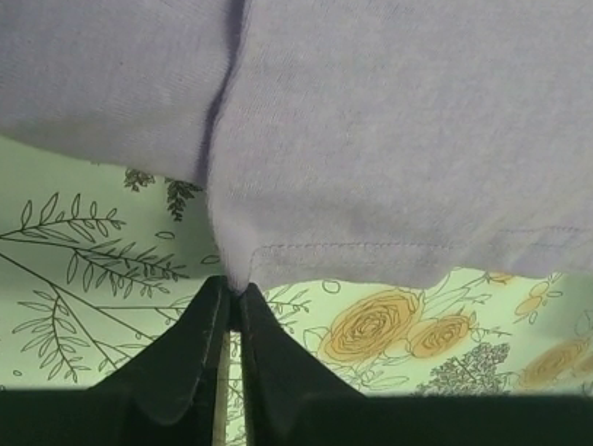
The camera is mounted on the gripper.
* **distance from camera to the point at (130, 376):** 8.1 centimetres
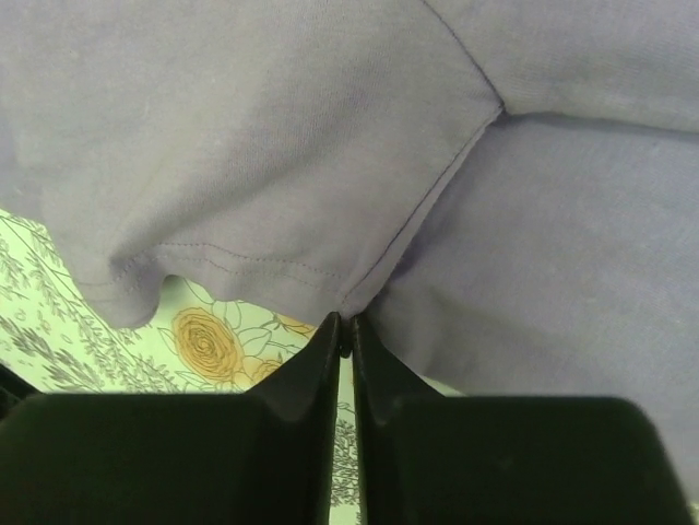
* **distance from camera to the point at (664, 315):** 11.7 centimetres
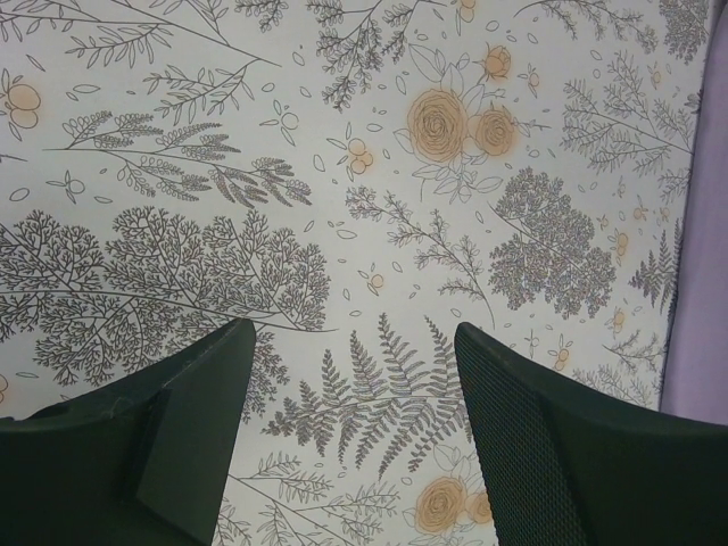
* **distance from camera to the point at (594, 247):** 31.4 centimetres
